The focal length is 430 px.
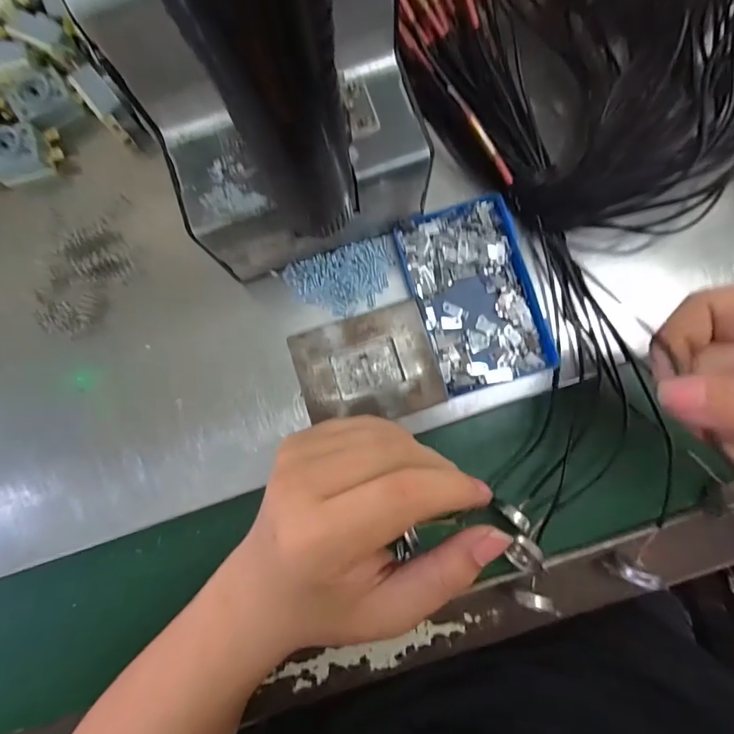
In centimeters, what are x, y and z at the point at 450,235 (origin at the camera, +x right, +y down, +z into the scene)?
(5.2, -8.2, 27.3)

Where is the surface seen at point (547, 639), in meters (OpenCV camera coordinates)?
(0.117, 0.178, 0.283)

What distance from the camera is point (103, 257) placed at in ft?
0.921

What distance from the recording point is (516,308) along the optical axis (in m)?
0.267

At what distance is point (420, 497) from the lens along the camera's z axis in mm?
159

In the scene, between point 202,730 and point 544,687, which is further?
point 544,687

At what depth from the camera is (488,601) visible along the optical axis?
0.277m

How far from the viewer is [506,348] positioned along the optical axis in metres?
0.265

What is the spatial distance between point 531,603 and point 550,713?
0.236 feet

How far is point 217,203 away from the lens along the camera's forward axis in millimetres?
204

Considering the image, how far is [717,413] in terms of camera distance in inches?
6.53

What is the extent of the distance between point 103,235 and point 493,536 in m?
0.287

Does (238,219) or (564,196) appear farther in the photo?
(564,196)

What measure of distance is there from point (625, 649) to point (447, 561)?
18.9 centimetres

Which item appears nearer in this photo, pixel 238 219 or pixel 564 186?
pixel 238 219

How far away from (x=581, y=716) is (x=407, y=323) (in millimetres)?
250

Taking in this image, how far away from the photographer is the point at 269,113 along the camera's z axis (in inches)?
4.67

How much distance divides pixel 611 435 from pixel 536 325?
7.8 cm

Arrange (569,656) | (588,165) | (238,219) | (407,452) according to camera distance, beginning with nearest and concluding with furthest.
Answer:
(407,452) < (238,219) < (588,165) < (569,656)

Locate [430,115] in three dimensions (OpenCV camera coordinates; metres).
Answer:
(0.042, -0.167, 0.289)

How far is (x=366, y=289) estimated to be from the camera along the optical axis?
0.904ft

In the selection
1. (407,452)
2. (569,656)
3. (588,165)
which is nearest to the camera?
(407,452)

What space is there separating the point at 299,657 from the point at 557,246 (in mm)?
308
